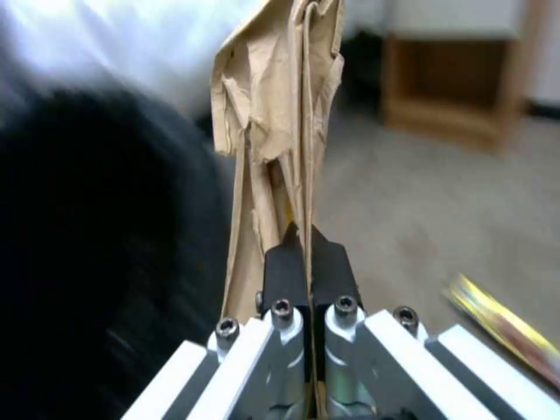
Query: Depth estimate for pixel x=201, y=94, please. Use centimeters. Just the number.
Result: 63
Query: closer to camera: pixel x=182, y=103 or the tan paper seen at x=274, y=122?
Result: tan paper seen at x=274, y=122
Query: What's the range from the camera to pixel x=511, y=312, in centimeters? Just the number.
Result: 49
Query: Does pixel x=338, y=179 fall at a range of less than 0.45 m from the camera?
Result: No
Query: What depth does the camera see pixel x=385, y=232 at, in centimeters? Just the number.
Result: 71
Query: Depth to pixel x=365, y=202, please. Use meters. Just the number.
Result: 0.82
